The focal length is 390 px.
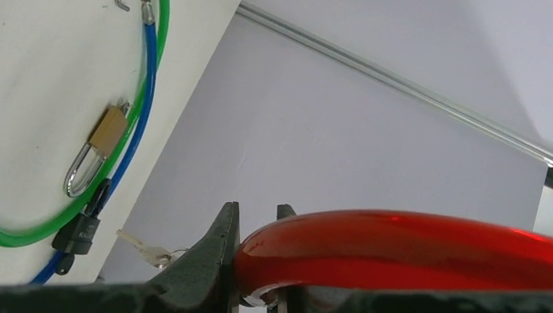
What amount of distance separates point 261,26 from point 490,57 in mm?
536

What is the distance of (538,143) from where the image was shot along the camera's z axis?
104.5cm

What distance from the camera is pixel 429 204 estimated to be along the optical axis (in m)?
0.987

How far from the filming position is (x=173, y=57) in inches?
23.87

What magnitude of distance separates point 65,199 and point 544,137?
109.0cm

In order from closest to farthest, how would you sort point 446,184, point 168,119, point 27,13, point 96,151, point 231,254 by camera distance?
point 231,254, point 27,13, point 96,151, point 168,119, point 446,184

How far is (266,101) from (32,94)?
70.2 cm

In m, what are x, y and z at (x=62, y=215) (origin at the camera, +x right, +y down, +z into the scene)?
(-0.248, 0.068, 0.444)

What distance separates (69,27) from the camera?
303mm

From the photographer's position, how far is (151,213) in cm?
86.9

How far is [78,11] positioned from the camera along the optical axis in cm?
30.6

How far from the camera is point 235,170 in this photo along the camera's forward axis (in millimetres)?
923

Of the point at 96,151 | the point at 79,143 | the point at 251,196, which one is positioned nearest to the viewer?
the point at 79,143

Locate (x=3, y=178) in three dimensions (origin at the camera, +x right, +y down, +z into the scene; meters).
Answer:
(-0.218, 0.018, 0.304)

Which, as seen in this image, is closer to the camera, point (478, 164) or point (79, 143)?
point (79, 143)

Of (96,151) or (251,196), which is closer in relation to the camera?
(96,151)

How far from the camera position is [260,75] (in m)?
0.985

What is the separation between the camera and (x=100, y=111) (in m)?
0.431

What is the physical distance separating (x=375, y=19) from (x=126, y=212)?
0.660 meters

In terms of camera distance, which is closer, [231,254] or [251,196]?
[231,254]

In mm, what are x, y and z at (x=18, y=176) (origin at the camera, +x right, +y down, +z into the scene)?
(-221, 18, 327)

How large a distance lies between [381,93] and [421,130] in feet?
0.463

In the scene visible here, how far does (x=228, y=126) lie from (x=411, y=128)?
0.470 meters
